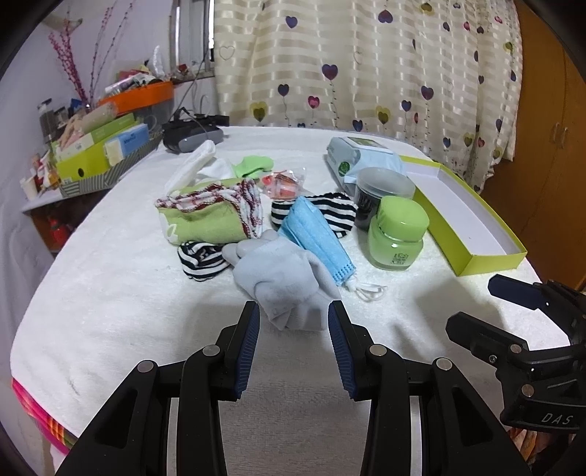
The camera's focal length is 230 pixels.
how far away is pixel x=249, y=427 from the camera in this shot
4.2 inches

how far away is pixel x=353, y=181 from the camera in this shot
11.1 inches

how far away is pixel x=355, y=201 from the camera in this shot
10.0 inches

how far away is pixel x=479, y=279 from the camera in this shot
7.8 inches

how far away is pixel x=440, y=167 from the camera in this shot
15.3 inches

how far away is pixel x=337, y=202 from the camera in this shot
8.8 inches

